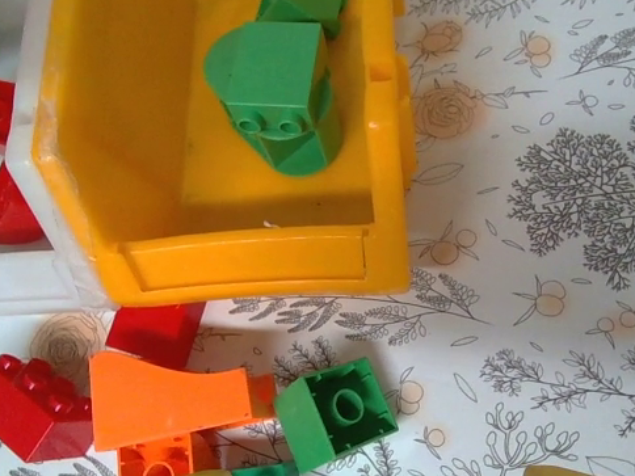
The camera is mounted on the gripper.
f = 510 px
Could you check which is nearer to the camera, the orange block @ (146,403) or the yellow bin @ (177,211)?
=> the orange block
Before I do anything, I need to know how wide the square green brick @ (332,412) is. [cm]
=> ~4.0 centimeters
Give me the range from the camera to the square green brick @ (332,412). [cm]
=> ~18.9 centimeters
